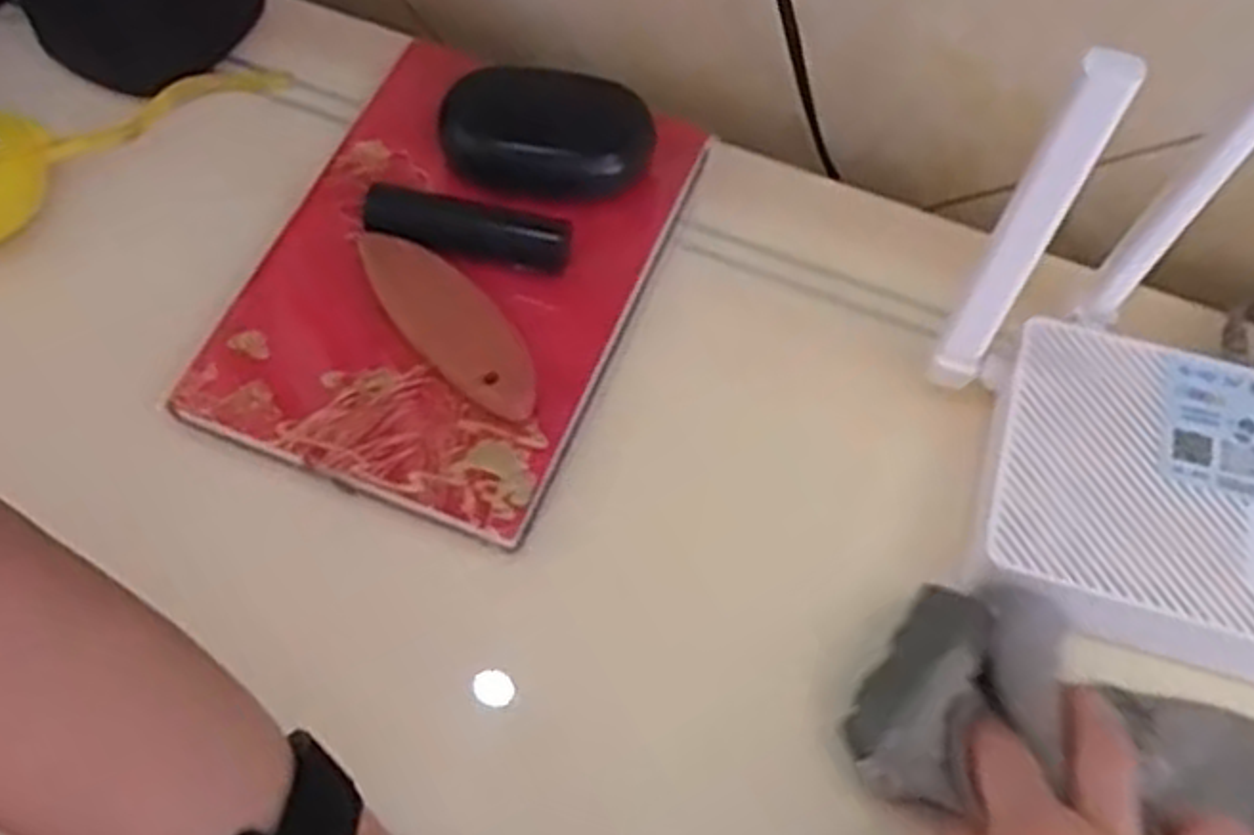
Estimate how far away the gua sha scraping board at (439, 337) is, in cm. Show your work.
Opposite edges: (359, 234), (535, 409)
Real size: about 9.6 cm
Apparent size = sqrt((535 - 359)^2 + (409 - 234)^2) = 248 px
Focal length: about 1250 px
Depth = focal length * real size / apparent size = 1250 * 9.6 / 248 = 48.4 cm
